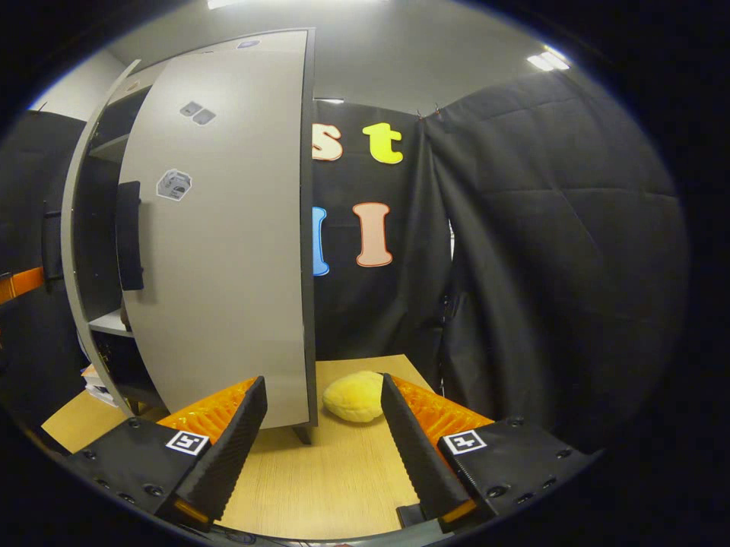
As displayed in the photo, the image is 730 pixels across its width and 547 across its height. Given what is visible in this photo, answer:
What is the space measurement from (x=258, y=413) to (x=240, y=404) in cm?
2.4

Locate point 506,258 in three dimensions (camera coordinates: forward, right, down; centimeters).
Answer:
(73.5, 49.3, -5.9)

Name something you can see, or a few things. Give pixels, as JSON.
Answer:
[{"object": "shelf", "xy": [106, 323]}, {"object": "wooden table", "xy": [323, 486]}]

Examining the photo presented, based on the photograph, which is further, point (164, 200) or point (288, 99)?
point (288, 99)

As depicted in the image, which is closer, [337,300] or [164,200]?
[164,200]

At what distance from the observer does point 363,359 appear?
37.22 inches

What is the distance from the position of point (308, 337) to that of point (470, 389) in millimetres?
903

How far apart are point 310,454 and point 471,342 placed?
30.26 inches

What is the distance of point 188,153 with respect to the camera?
0.19m

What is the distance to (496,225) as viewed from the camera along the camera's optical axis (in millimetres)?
756

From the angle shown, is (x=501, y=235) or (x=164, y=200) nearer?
(x=164, y=200)

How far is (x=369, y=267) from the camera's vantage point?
0.97m

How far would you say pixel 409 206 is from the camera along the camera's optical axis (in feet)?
3.26

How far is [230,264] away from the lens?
237mm

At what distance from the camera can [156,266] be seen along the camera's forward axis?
0.19 meters

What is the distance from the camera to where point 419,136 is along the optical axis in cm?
101.0

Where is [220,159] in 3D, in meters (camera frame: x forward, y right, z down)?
(0.209, -0.154, -0.148)

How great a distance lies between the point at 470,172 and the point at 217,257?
3.078 feet
